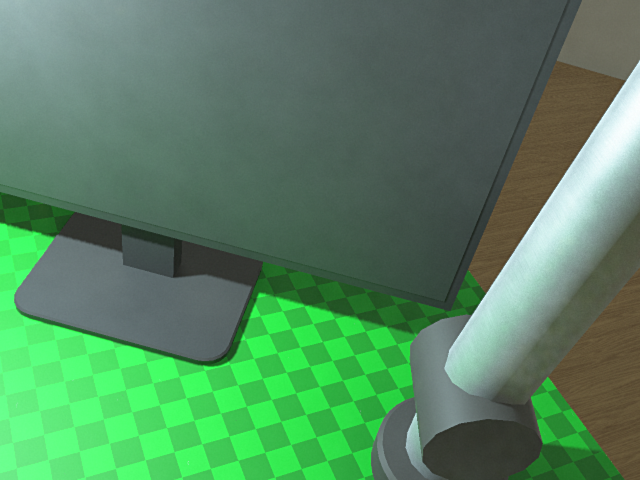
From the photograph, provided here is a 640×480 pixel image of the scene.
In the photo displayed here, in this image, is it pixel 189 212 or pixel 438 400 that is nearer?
pixel 438 400

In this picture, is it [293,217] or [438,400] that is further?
[293,217]

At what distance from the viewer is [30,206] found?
814 mm

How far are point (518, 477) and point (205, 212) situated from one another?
1.233 ft

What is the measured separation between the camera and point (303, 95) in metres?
0.57

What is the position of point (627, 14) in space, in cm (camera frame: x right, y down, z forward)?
(107.1, -78.5, 251.7)

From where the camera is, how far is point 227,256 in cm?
79.1

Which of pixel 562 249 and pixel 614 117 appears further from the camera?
pixel 562 249

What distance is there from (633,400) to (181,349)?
3.967ft

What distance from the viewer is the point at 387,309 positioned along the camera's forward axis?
2.576 feet

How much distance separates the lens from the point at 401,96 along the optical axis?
55.1 centimetres

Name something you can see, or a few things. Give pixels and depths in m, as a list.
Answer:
- monitor (259, 149): 0.612 m

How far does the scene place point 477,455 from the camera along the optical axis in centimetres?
54.2

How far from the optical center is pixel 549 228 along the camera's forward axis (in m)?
0.44

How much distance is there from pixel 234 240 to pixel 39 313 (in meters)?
0.20

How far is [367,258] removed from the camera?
0.67 metres

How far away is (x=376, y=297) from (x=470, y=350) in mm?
283

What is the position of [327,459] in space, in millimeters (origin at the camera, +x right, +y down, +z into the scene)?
(7, 195, 642)
